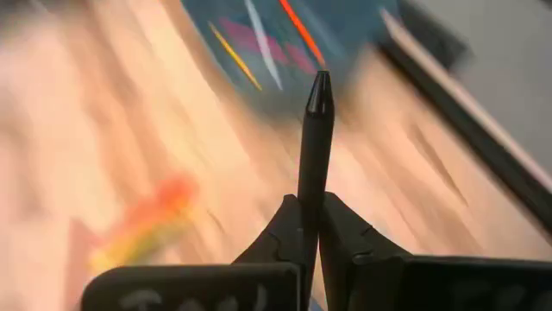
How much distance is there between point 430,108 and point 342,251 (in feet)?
1.145

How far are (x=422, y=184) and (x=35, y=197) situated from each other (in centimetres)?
50.5

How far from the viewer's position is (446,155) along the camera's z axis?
330 mm

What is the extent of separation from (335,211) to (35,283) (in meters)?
0.424

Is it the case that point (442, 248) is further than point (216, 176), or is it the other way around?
point (216, 176)

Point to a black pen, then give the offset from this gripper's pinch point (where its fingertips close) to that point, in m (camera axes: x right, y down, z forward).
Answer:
[315,130], offset (0.001, -0.027, -0.021)

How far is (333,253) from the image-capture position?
76mm

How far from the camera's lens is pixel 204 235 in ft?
1.095

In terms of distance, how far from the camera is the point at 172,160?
0.376 m

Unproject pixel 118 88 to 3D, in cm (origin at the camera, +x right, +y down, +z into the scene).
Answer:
(-24.7, -10.7, 43.3)

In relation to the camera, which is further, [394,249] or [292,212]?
[292,212]

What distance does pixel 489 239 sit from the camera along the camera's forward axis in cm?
29.2

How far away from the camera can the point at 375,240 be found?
6.8 cm

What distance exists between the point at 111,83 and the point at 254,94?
0.236 m

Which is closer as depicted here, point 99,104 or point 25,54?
point 99,104

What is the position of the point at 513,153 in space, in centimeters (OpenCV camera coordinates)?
(26.5, -0.5, 31.0)

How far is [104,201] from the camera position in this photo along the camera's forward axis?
1.203ft

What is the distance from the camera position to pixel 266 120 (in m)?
0.378
